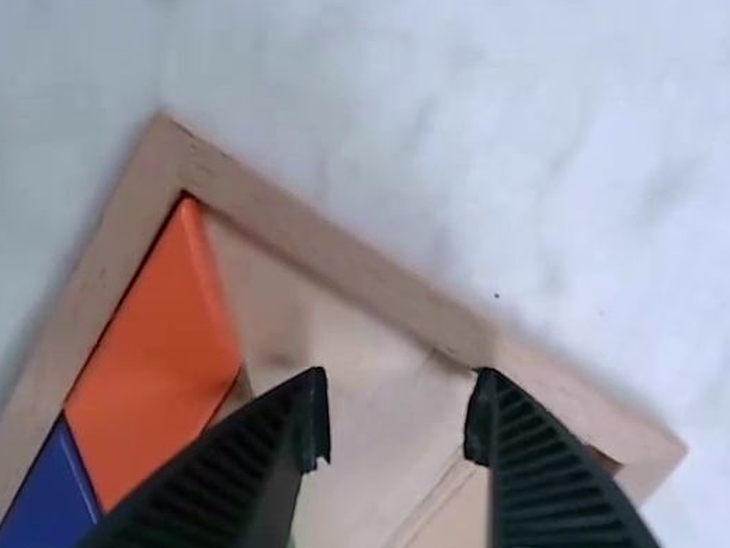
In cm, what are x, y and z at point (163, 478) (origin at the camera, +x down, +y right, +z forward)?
(3.1, -3.1, 9.5)

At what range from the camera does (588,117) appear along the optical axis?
0.118 meters

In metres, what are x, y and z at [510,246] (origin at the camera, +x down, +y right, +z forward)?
(-0.005, 0.028, 0.125)

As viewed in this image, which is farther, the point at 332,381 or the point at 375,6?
the point at 332,381

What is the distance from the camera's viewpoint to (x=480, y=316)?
12.6 centimetres

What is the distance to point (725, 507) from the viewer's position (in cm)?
14.3

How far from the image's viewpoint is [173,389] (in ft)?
0.423

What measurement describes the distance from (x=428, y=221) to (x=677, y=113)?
49 millimetres

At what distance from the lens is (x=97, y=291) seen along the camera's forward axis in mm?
122

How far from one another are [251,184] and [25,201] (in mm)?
43

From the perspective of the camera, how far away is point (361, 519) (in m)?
0.144

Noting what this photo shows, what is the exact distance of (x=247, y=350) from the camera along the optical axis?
13.0cm

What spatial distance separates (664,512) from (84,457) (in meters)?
0.129

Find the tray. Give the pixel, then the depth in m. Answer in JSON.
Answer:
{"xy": [317, 236], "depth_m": 0.120}

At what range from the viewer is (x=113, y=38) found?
0.112 m

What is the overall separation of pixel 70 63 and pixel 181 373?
0.200 ft
